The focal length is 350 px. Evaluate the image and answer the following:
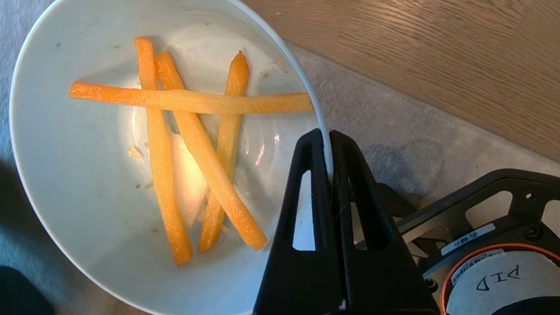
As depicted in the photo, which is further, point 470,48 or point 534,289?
point 470,48

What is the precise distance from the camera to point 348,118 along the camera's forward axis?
76.0cm

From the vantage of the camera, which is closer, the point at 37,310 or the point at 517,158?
the point at 517,158

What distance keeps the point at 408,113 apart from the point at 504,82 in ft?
0.620

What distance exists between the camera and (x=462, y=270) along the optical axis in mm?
230

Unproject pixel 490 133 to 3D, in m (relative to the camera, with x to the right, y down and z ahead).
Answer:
(0.432, -0.050, 0.696)

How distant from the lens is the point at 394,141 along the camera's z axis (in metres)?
0.755

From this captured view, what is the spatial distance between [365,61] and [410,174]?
0.267 metres

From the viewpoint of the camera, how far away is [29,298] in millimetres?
1092

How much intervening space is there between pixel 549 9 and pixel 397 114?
1.074ft

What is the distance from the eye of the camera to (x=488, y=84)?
66.9 centimetres

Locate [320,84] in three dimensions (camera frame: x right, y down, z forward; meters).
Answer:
(0.087, -0.155, 0.746)

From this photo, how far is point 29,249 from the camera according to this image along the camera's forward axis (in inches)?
42.23

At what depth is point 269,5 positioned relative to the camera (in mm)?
711

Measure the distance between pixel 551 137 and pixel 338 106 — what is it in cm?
43.2

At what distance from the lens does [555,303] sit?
0.174 metres

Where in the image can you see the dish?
[85, 185]
